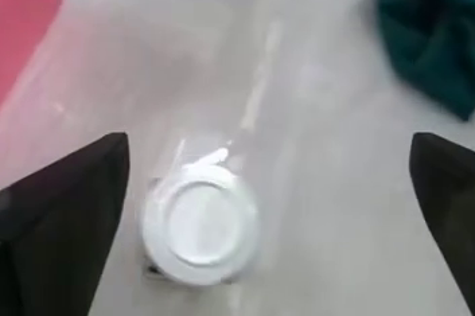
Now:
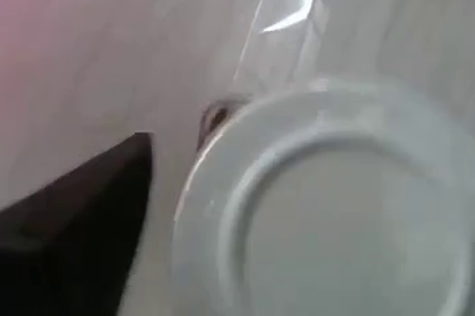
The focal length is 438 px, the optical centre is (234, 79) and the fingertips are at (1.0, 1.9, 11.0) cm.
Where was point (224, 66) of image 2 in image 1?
[156, 171]
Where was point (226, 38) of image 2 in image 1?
[157, 162]
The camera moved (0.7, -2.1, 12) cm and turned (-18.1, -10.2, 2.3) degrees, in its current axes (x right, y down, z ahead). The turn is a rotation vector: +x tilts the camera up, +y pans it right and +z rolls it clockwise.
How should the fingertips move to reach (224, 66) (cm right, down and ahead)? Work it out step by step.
In image 1: (156, 171)
Lens distortion: small, but the parallax is too slight for a reliable depth
Depth by eye ≈ 17.0 cm
Right of the camera = (x − centre x) × depth ÷ focal length = (224 − 234) × 17.0 ÷ 438 = -0.4 cm
Down from the camera = (y − centre y) × depth ÷ focal length = (66 − 79) × 17.0 ÷ 438 = -0.5 cm
Offset = (right, down, depth) − fingertips = (-0.4, -0.5, 17.0) − (1.0, 1.9, 11.0) = (-1.4, -2.4, 6.0) cm
Between the fingers? no
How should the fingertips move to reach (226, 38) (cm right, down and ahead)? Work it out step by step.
In image 1: (157, 162)
Lens distortion: small, but the parallax is too slight for a reliable depth
Depth by eye ≈ 17.1 cm
Right of the camera = (x − centre x) × depth ÷ focal length = (226 − 234) × 17.1 ÷ 438 = -0.3 cm
Down from the camera = (y − centre y) × depth ÷ focal length = (38 − 79) × 17.1 ÷ 438 = -1.6 cm
Offset = (right, down, depth) − fingertips = (-0.3, -1.6, 17.1) − (1.0, 1.9, 11.0) = (-1.3, -3.5, 6.1) cm
Between the fingers? no
